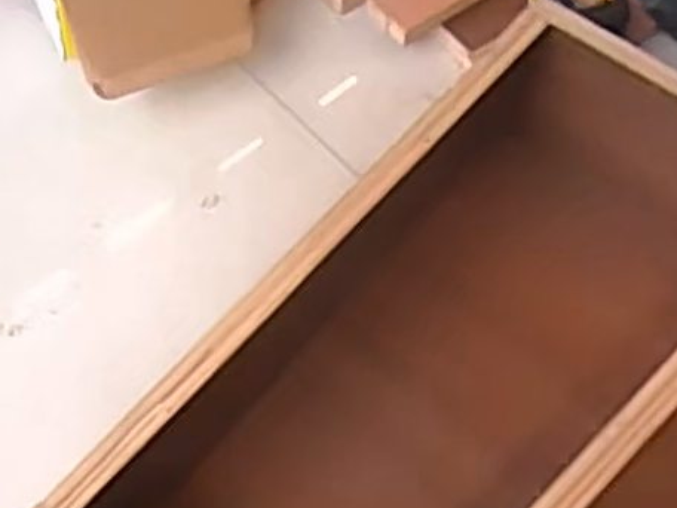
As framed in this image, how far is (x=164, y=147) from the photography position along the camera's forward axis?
2.735ft

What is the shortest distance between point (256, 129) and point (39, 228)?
0.18 metres

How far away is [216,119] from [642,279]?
0.34 metres

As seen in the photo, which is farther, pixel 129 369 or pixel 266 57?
pixel 266 57

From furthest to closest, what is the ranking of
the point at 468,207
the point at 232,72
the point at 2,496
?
1. the point at 232,72
2. the point at 468,207
3. the point at 2,496

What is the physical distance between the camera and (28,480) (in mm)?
705

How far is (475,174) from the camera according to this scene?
30.78 inches

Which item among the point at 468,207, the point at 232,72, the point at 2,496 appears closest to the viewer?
the point at 2,496

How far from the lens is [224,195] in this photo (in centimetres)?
82.3

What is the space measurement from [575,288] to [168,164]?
1.030 feet

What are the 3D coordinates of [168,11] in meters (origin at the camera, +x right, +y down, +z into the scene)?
(-0.128, -0.183, 0.802)

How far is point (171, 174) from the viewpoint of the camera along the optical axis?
0.83m

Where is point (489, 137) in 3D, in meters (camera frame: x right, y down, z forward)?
(0.106, -0.083, 0.782)

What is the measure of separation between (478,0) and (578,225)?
228mm

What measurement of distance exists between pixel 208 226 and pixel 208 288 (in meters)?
0.05

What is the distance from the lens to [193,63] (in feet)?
2.70

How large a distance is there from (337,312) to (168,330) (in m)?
0.12

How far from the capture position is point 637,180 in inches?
31.00

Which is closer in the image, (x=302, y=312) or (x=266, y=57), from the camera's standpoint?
(x=302, y=312)

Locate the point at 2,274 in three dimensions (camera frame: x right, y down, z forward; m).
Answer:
(-0.246, 0.015, 0.773)

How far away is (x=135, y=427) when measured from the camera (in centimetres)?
58.3

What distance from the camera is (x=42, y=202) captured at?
804 millimetres
